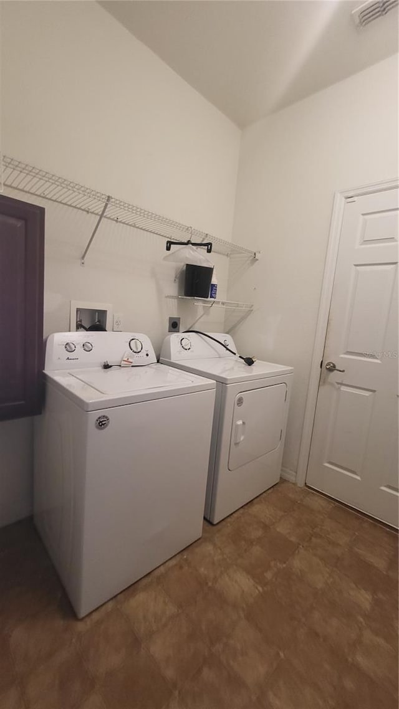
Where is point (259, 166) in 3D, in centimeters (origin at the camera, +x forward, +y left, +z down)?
(226, -47, -149)

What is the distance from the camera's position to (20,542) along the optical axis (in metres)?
1.43

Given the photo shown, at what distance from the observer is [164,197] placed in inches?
75.6

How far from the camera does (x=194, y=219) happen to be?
2.13m

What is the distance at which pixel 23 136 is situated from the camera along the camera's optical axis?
133 cm

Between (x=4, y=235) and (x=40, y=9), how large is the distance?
1.17 metres

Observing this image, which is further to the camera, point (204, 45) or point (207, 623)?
point (204, 45)

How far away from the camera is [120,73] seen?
1.61 m

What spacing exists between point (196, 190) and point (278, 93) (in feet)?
2.72

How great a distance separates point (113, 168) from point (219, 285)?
45.6 inches

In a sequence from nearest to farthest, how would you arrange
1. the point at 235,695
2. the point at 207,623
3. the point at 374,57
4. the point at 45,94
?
the point at 235,695, the point at 207,623, the point at 45,94, the point at 374,57

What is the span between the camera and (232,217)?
8.04 ft

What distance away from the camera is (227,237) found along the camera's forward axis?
244 cm

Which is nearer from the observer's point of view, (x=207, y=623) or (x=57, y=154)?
(x=207, y=623)

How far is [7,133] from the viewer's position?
1289 mm

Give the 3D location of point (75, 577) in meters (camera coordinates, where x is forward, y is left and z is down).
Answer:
(1.09, 0.48, 0.86)

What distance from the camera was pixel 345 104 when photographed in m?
1.79

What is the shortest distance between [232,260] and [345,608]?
231 centimetres

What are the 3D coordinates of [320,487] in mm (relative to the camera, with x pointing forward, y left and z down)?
(2014, -852, 940)

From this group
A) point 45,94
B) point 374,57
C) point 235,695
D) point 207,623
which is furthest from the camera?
point 374,57

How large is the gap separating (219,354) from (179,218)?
1.02 metres

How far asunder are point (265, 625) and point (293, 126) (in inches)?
114

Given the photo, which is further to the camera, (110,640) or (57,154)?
(57,154)
